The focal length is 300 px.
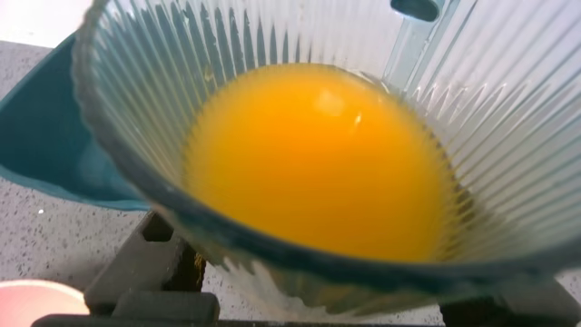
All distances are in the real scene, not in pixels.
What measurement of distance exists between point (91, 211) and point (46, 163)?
0.06 meters

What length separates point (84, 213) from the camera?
271mm

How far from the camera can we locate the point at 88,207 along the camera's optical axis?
0.900ft

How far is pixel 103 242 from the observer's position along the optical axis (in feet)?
0.84

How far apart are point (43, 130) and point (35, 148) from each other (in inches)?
0.80

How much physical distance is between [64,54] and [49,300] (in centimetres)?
21.9

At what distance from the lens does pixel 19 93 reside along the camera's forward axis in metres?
0.24

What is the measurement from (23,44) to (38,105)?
0.22 m

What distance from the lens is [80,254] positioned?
0.25 m

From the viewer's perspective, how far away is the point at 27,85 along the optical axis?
24.6cm

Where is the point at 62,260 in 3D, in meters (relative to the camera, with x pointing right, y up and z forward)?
(-0.191, -0.079, 0.246)

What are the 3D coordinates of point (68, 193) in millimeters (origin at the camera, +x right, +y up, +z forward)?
(-152, -18, 202)

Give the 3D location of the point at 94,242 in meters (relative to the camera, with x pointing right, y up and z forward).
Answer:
(-0.170, -0.066, 0.257)

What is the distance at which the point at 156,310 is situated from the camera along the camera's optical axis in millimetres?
60

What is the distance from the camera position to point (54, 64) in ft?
0.87

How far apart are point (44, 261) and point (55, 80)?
16.0cm

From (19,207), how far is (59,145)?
2.62 inches

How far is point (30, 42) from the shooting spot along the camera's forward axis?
0.39 m
